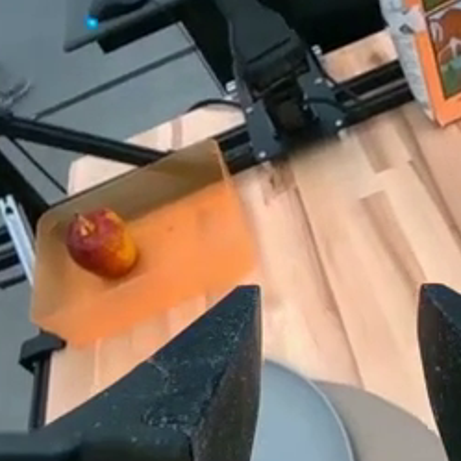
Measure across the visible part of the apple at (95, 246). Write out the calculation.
Actual span ≈ 6.7 cm
Edge pixels: (73, 258), (126, 232)
Span in pixels = √((126 - 73)² + (258 - 232)²) = 59 px
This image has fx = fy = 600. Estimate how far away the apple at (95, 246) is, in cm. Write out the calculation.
Depth = focal length × actual span / span in pixels = 600 × 6.7 / 59 = 68.1 cm
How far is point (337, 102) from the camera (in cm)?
79.9
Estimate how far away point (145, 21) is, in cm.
113.2
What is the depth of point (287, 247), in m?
0.689
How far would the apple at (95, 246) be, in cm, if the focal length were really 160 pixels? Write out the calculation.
Depth = focal length × actual span / span in pixels = 160 × 6.7 / 59 = 18.2 cm
